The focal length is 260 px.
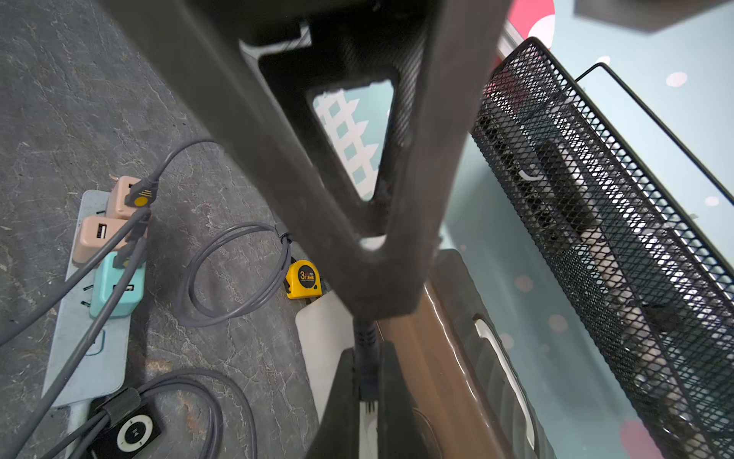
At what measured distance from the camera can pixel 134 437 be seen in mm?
214

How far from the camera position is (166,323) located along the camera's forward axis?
271 millimetres

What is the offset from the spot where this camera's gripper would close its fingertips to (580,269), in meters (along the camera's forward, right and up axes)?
(0.112, 0.176, 0.015)

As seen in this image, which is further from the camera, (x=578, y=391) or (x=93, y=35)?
(x=93, y=35)

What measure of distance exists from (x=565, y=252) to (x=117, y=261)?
0.357 metres

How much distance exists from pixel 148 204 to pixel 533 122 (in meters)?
0.350

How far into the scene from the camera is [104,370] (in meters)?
0.207

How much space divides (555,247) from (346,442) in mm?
231

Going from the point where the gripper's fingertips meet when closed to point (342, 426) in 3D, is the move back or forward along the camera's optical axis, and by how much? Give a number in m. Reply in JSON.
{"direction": "back", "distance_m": 0.033}

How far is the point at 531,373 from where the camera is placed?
0.358 meters

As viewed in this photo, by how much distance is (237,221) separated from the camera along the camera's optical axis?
0.388 metres

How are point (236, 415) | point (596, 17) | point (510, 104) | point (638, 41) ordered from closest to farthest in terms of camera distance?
1. point (510, 104)
2. point (236, 415)
3. point (638, 41)
4. point (596, 17)

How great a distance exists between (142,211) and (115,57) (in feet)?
1.084

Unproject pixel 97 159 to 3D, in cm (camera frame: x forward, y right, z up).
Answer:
(29.0, -29.9, 6.6)

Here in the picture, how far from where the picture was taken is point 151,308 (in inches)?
10.51

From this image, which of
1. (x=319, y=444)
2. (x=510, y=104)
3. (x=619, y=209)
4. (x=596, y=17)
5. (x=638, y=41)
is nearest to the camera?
(x=319, y=444)

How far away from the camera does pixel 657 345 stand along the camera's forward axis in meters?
0.181

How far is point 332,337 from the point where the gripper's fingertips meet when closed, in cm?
24.6

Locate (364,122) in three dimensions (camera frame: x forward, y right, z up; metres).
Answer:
(0.565, 0.007, 0.205)

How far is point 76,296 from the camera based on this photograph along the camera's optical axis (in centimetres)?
21.3

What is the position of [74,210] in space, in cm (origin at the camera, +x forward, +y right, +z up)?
(25.6, -28.6, 1.0)

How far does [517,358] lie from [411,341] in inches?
8.32

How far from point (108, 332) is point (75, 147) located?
200mm

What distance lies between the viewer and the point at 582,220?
0.210m

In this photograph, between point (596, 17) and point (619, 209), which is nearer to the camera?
point (619, 209)

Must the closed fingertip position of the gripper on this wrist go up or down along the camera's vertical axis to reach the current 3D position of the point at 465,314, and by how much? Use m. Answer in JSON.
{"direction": "down", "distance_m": 0.049}
